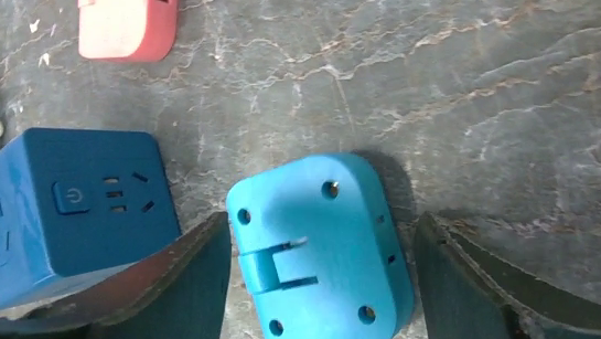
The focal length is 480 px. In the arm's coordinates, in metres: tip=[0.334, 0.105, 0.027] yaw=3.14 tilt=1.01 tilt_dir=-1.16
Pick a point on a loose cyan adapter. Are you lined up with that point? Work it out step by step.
Loose cyan adapter: at (321, 265)
Going straight down, the gripper lands at: (327, 220)
Error right in the image ≈ -0.003 m
Error up in the image ≈ -0.014 m
Image right, in the arm's axes = (cos(yaw), sin(yaw)) = (cos(3.14), sin(3.14)) = (-1.000, 0.002)
Image up, in the arm's axes = (-sin(yaw), cos(yaw)) = (-0.002, -1.000)
Move = error right · image right + error up · image up = -0.003 · (-1.000, 0.002) + (-0.014) · (-0.002, -1.000) = (0.003, 0.014) m
Goal = tip + move = (0.334, 0.105) + (0.003, 0.014) = (0.337, 0.119) m
Length of the move = √(0.003² + 0.014²) = 0.014 m
Lined up (within 0.02 m)? 0.014 < 0.02, so yes
